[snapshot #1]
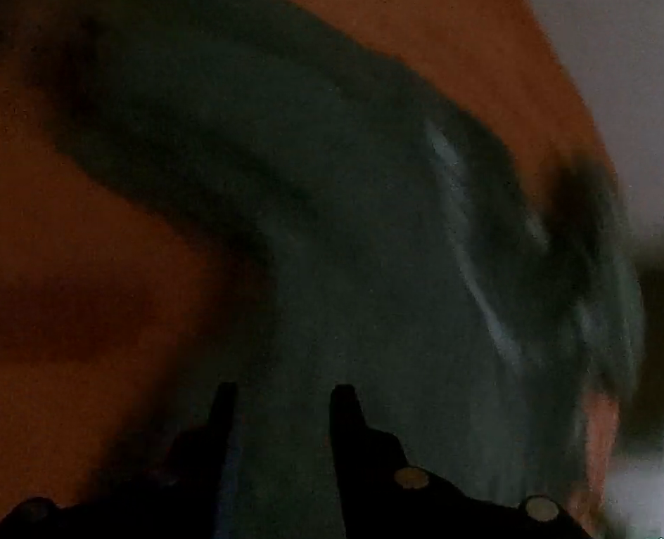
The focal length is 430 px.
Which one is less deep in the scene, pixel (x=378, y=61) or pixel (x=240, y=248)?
pixel (x=240, y=248)
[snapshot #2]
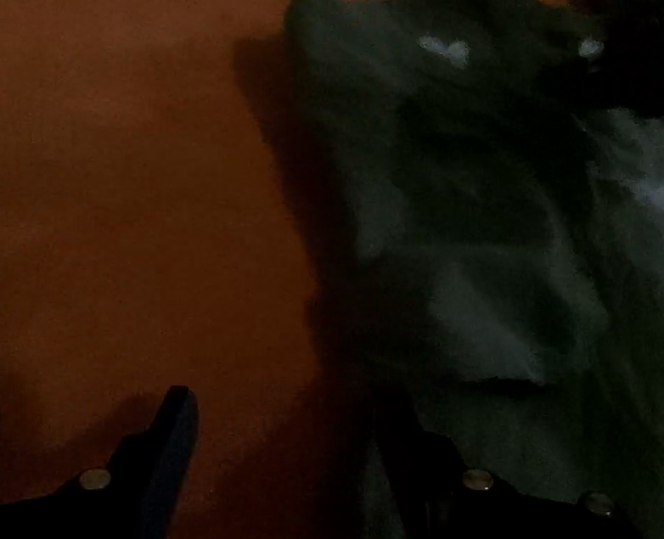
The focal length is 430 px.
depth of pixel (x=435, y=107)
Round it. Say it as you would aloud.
seven inches
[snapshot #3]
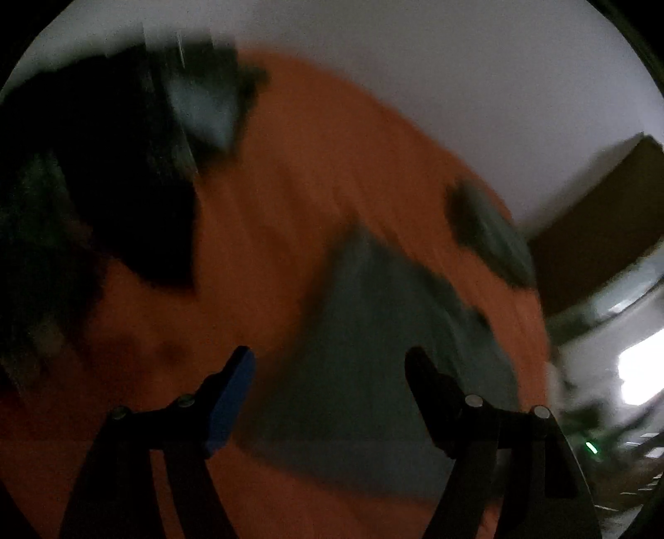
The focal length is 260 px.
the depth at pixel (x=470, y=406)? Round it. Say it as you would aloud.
three inches
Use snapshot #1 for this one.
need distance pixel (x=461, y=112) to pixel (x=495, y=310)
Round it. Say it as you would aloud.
eight inches
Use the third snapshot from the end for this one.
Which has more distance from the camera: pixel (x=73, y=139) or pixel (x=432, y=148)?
pixel (x=432, y=148)
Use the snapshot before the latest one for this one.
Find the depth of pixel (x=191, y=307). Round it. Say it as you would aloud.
six inches
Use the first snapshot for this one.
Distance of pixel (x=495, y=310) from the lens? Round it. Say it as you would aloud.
fifteen inches
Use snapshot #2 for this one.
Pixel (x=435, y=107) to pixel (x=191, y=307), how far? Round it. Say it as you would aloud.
five inches
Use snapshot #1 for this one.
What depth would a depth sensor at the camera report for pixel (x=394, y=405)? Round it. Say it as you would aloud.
eleven inches
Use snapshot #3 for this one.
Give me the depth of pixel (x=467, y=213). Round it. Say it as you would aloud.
twenty-two inches
